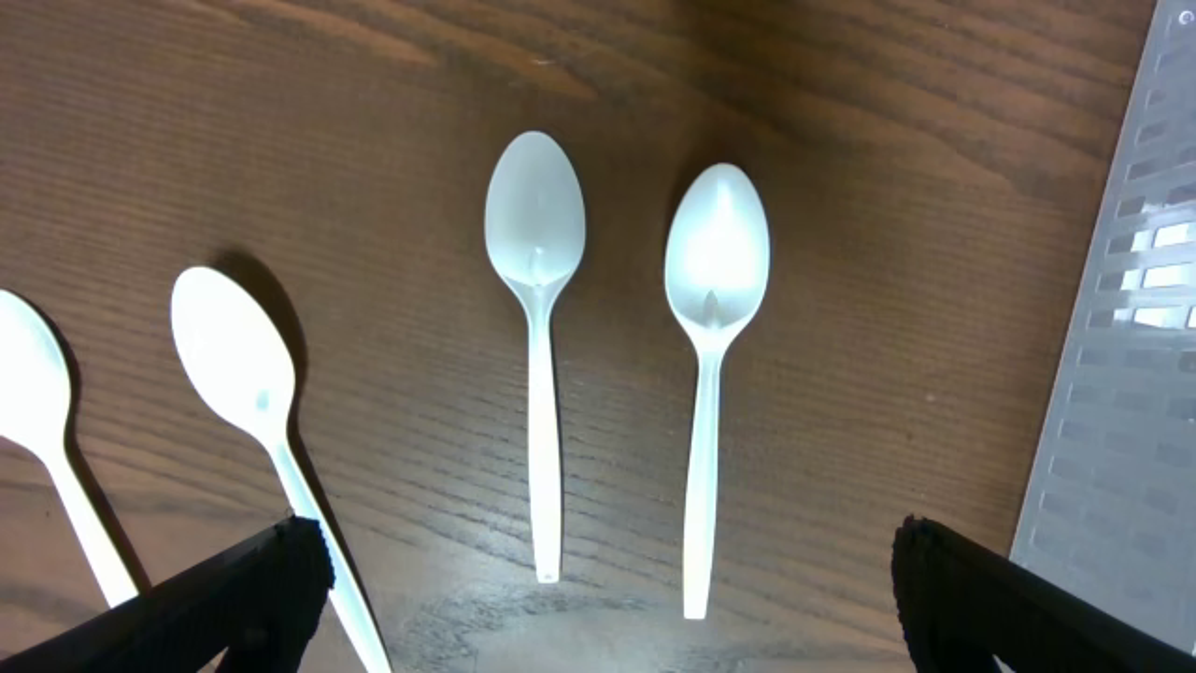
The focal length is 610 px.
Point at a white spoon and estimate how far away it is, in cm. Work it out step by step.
Location: (533, 199)
Edge pixels: (534, 133), (534, 563)
Size in the image = 563 - 133 = 430 px
Actual size ≈ 16.4 cm
Distance = focal length * actual size / size in the image = 610 * 16.4 / 430 = 23.3 cm
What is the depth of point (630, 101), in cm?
22.9
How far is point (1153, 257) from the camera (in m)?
0.20
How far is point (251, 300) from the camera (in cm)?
22.0
